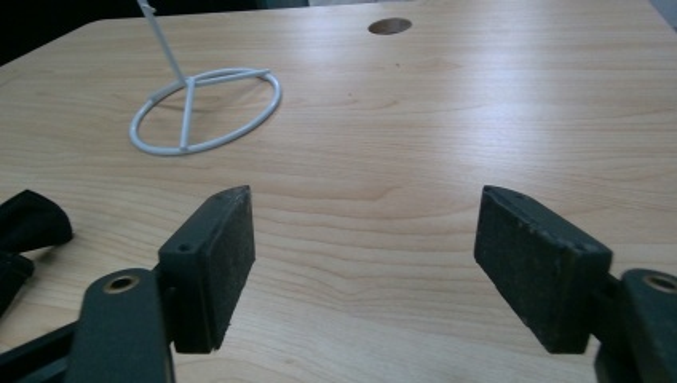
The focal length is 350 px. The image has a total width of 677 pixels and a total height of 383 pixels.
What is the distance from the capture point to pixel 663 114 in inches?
8.73

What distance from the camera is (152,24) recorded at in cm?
25.9

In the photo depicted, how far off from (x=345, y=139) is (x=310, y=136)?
0.027 m

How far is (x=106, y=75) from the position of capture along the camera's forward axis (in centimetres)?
40.9

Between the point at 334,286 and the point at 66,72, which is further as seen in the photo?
the point at 66,72

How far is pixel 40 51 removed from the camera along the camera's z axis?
1.729 feet

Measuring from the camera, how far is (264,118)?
0.925 feet

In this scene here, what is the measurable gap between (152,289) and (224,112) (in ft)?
0.857

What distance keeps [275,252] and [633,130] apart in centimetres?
23.2

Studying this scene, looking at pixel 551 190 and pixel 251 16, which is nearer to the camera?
pixel 551 190

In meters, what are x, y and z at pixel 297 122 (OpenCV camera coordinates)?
(-0.032, -0.055, 0.275)

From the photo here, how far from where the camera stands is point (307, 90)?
1.019ft

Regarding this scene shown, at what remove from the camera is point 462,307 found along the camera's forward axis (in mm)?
153

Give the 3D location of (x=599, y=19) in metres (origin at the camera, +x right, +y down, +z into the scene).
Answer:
(0.236, -0.154, 0.311)

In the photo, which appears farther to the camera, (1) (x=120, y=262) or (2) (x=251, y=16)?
(2) (x=251, y=16)

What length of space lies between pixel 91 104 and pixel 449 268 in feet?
1.260

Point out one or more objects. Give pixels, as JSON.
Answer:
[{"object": "tie", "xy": [27, 224]}]

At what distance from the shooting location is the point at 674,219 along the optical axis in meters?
0.169
